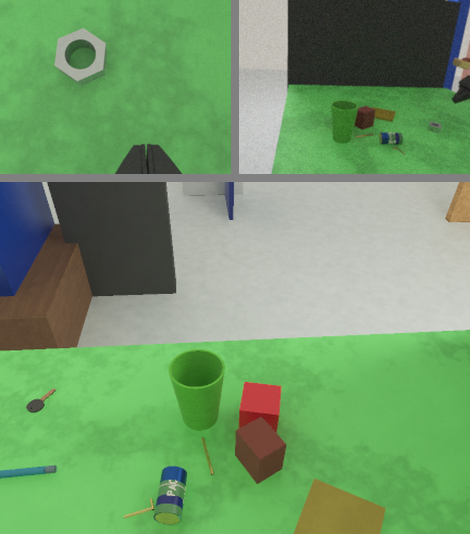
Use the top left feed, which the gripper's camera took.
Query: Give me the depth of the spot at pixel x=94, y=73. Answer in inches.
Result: From where the picture was taken, the spot at pixel x=94, y=73 is about 8 in away.
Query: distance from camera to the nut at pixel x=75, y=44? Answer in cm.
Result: From the lens, the nut at pixel x=75, y=44 is about 21 cm away.
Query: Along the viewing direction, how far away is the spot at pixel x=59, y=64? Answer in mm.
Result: Along the camera's viewing axis, the spot at pixel x=59, y=64 is 201 mm out.
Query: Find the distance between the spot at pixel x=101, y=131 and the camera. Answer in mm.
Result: The spot at pixel x=101, y=131 sits 211 mm from the camera.
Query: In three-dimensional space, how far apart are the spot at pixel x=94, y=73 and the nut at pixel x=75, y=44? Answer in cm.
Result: As the crow flies, the spot at pixel x=94, y=73 to the nut at pixel x=75, y=44 is 3 cm.
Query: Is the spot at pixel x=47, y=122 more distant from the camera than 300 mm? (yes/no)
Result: no
